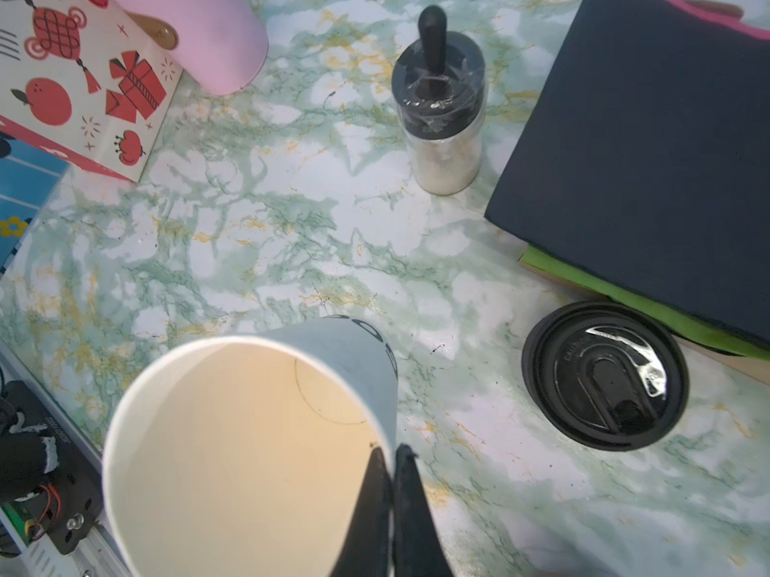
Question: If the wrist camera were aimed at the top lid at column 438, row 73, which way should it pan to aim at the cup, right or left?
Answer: Left

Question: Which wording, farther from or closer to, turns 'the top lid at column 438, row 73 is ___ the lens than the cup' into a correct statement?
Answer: Farther from

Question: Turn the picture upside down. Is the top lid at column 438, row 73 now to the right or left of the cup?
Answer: Left

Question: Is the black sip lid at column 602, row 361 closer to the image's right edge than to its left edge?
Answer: Yes

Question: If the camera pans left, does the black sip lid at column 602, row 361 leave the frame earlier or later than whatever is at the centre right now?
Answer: Earlier

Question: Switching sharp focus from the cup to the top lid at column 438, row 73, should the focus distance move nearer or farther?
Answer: Farther

